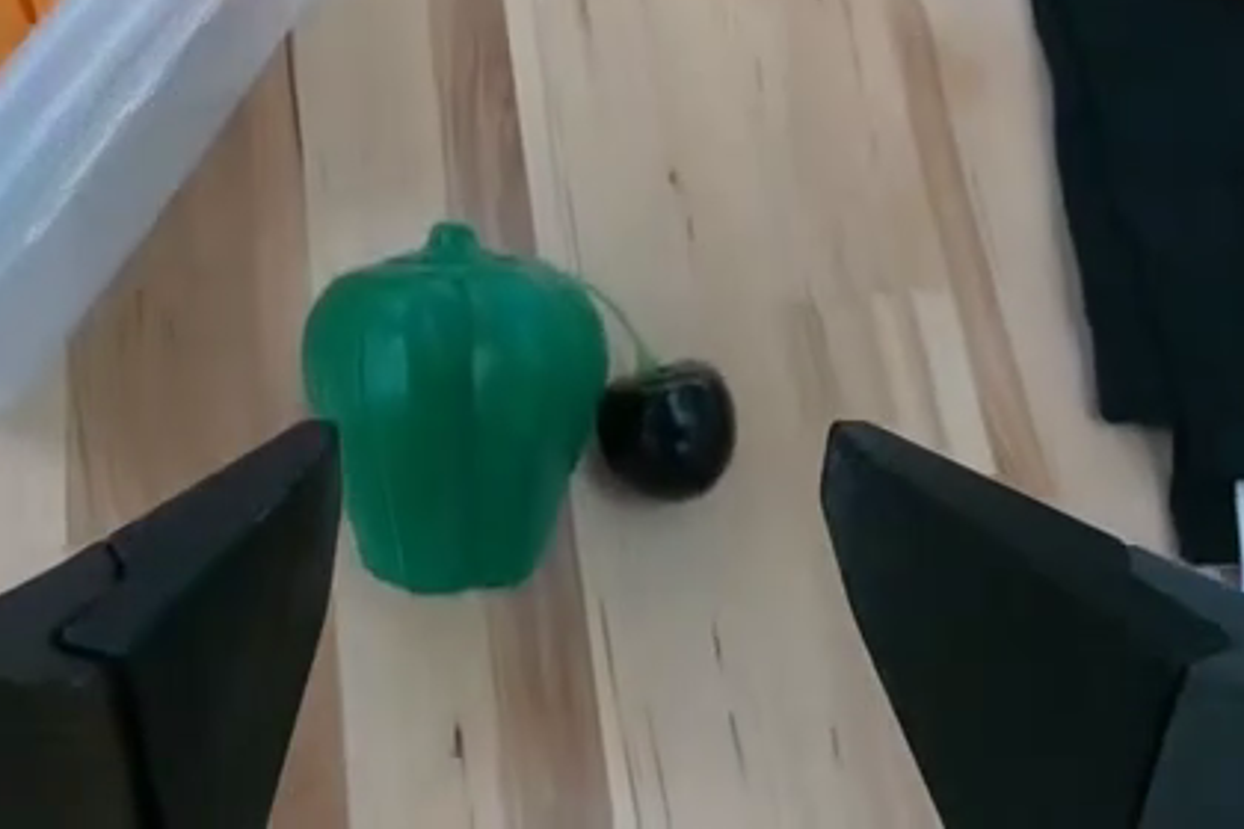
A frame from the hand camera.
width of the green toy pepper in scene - 4.6 centimetres
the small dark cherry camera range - 16.7 centimetres
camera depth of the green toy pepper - 14.1 centimetres
